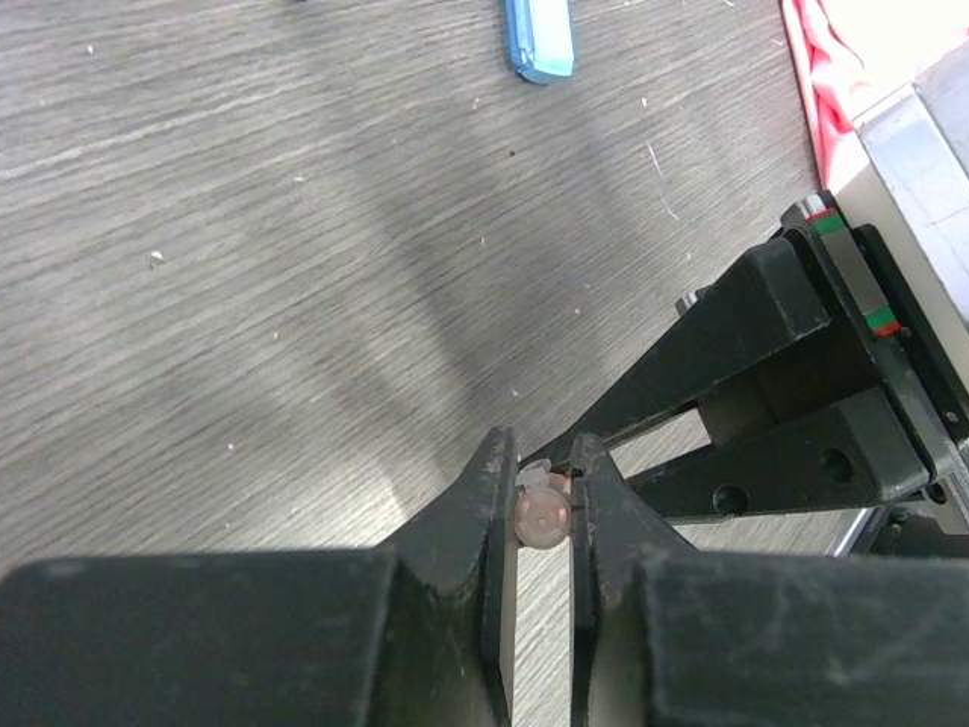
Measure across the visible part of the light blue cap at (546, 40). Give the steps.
Actual span ≈ 2.5 cm
Opposite edges: (506, 44), (573, 38)
Apparent span = √((573 - 506)² + (44 - 38)²) = 67 px
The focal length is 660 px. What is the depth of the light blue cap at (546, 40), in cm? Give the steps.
Depth = focal length × actual span / apparent span = 660 × 2.5 / 67 = 24.6 cm
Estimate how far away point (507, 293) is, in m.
0.239
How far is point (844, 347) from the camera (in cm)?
13.8
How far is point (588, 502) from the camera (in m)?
0.101
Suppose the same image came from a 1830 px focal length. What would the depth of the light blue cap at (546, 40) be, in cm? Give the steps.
Depth = focal length × actual span / apparent span = 1830 × 2.5 / 67 = 68.3 cm
